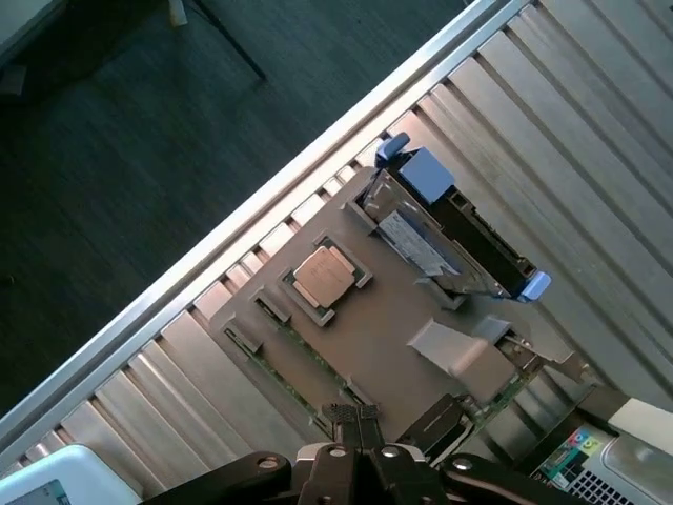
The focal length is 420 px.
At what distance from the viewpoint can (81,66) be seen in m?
1.221

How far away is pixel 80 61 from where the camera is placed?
4.010 feet

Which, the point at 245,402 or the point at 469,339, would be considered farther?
the point at 245,402

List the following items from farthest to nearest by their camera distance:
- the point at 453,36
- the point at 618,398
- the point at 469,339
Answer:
1. the point at 453,36
2. the point at 618,398
3. the point at 469,339

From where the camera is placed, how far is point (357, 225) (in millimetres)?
375

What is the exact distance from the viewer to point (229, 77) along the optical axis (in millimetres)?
1234

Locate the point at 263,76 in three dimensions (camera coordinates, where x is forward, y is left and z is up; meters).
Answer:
(1.239, 0.217, 0.544)

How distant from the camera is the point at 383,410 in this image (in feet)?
1.202

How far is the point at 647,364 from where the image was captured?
389 mm

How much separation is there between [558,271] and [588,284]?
31 mm

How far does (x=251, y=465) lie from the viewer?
0.317 ft

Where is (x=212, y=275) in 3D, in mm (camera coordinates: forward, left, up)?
(380, 112, -16)

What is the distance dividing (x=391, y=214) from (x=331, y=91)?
1.069m

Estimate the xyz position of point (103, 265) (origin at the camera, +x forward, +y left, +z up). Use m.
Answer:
(1.182, 0.666, -0.024)

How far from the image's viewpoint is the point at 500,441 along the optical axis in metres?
0.382

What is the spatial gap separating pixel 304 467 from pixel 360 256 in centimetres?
27.8

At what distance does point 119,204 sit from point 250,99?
19.43 inches

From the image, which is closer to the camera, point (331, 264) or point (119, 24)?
point (331, 264)

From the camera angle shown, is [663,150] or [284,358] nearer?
[284,358]

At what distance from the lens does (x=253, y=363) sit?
1.229 feet

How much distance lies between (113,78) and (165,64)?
0.526ft

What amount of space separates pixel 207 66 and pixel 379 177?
118.9cm

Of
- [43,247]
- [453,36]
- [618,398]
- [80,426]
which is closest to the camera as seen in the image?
[618,398]
